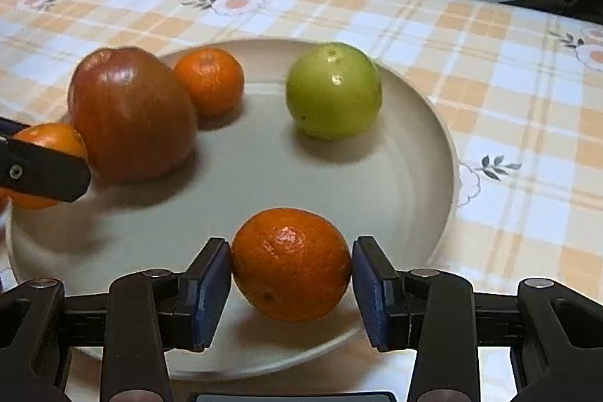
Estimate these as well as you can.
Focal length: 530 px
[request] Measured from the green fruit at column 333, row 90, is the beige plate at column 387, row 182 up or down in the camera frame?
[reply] down
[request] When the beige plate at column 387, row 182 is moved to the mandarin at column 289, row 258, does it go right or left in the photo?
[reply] left
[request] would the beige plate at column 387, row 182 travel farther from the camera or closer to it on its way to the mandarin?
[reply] closer
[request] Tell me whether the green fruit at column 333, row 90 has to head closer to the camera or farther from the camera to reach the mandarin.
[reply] closer
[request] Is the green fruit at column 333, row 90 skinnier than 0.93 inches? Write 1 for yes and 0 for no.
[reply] 0
